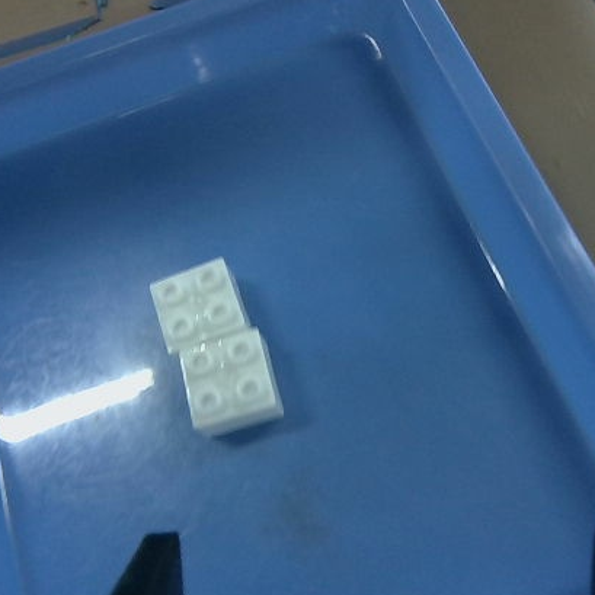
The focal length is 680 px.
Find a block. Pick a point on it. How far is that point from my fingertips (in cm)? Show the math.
Where the fingertips would meet: at (383, 546), depth ≈ 16.0 cm
Block: at (232, 389), depth ≈ 25.3 cm
Ahead = object depth − fingertip depth = 25.3 − 16.0 = 9.3 cm
Right of the fingertips ≈ -5.0 cm
Down from the fingertips ≈ -2.5 cm
Straight-line distance = √(ahead² + right² + down²) = √(9.3² + (-5.0)² + (-2.5)²) = 10.9 cm
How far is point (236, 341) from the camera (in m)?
0.259
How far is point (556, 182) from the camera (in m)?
0.296
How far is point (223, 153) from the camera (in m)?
0.317
